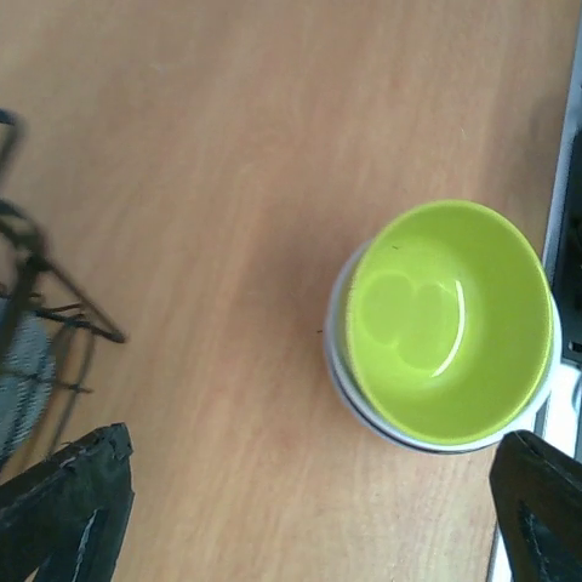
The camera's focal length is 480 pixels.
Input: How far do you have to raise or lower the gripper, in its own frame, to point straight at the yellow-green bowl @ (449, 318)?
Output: Down by 5.9 centimeters.
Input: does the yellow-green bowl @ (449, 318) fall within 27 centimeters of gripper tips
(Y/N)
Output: Y.
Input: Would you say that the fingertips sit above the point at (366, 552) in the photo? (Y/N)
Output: Y.
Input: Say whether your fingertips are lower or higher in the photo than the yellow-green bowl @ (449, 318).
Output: Lower.
